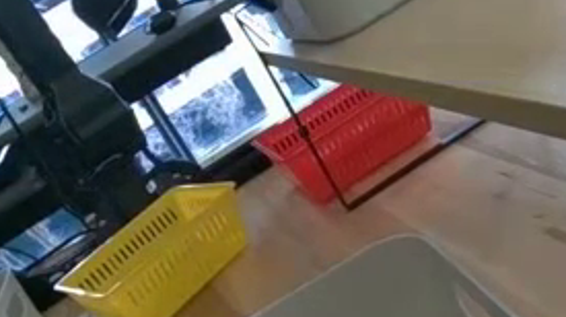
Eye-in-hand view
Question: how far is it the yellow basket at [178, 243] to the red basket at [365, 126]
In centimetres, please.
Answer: Best guess: 19.0 cm.

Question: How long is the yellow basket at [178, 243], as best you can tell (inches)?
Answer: My estimate is 5.9 in.

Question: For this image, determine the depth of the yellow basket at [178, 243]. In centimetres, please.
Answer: Close to 55.5 cm.

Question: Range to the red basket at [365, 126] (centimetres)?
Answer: 58.1 cm from the camera.

